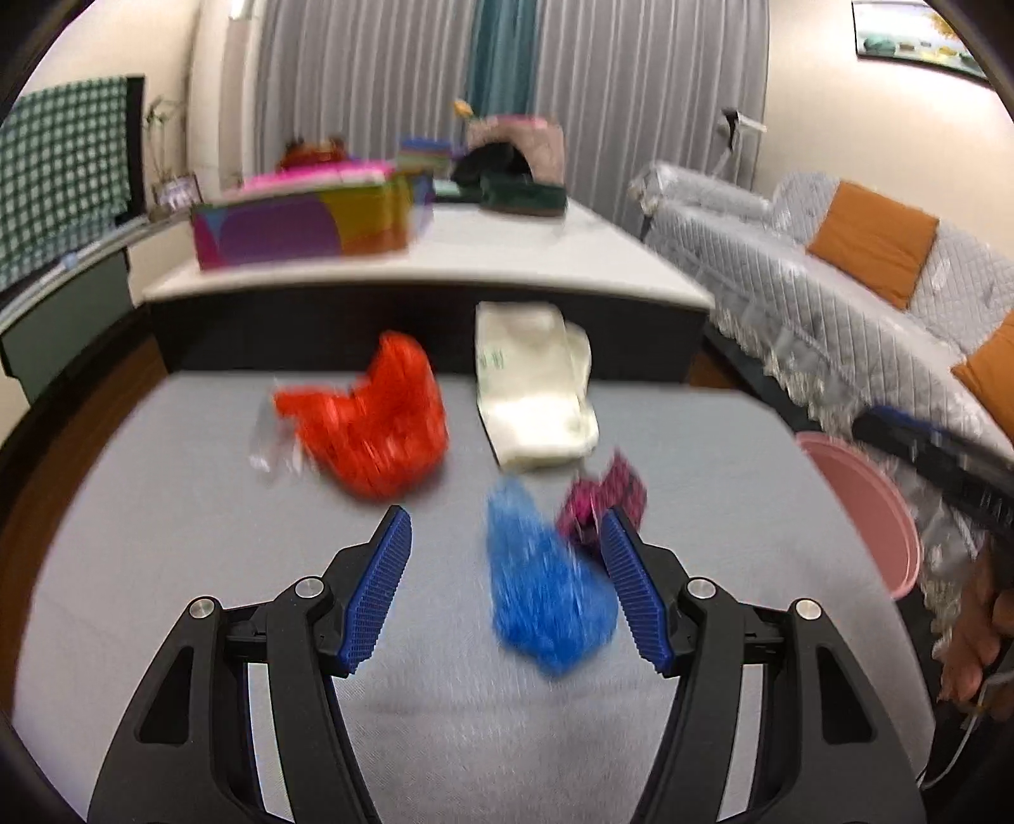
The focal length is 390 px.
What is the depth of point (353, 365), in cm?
33.8
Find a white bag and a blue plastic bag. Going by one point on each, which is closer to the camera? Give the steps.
White bag: pixel (539, 387), depth ~ 32.2 cm
Blue plastic bag: pixel (545, 590), depth ~ 17.3 cm
Compare the depths: 17.3 < 32.2
Closer: blue plastic bag
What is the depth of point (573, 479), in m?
0.270
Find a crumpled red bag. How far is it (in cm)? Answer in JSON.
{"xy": [374, 419], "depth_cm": 21.8}
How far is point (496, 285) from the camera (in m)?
0.302
